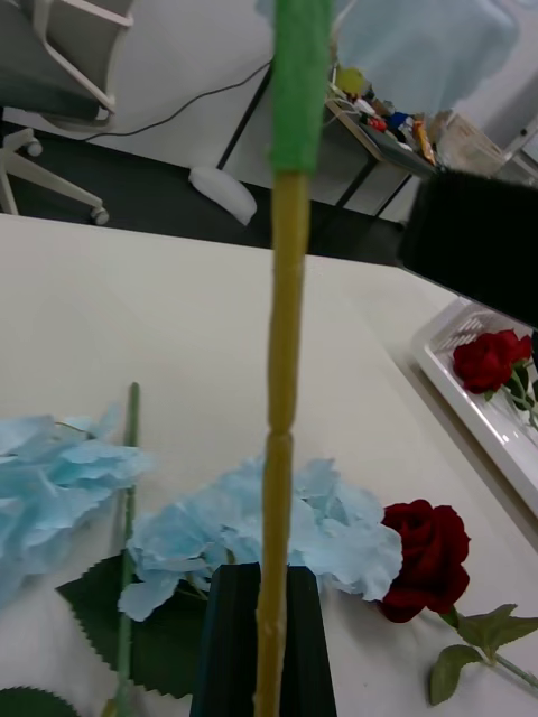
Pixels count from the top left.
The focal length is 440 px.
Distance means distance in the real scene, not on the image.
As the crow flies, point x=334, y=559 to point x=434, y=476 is 12.0 in.
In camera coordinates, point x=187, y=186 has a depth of 84.9 in.
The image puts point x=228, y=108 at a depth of 80.4 in.
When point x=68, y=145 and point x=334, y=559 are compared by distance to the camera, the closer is point x=334, y=559.
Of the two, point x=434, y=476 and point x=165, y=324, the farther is point x=434, y=476.
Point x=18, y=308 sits 12.8 in from the camera.
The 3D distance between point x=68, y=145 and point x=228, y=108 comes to 29.0 in.
